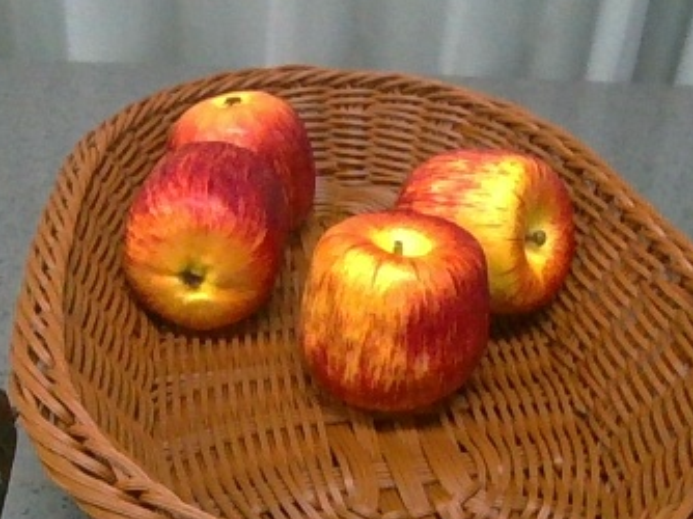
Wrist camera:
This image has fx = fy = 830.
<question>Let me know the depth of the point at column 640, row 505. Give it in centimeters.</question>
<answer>26.1 centimeters</answer>
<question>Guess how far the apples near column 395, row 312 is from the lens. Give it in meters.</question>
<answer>0.272 meters</answer>
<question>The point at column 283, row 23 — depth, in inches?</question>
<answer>25.1 inches</answer>
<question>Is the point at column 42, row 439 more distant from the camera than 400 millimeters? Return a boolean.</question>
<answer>false</answer>
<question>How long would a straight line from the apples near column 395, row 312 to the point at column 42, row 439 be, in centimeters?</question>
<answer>11.7 centimeters</answer>
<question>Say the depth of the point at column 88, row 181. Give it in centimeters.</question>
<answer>33.1 centimeters</answer>
